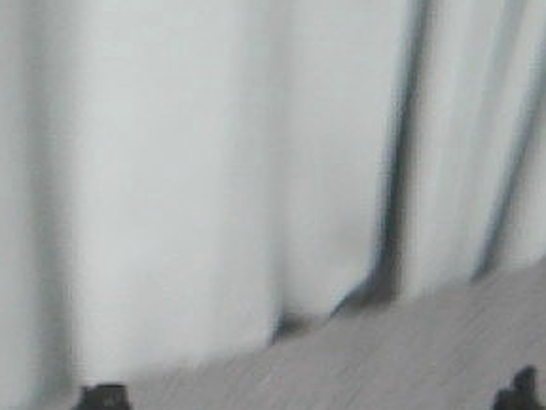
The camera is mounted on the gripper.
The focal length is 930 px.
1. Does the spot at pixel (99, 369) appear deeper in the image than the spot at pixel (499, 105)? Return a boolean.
false
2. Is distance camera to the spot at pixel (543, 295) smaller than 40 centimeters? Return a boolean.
false
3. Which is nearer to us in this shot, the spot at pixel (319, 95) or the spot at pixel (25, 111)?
the spot at pixel (25, 111)
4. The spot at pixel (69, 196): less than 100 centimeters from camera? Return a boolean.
true
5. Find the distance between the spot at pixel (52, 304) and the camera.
around 53.4 centimeters
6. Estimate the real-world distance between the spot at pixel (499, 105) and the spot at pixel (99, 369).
around 32.3 centimeters
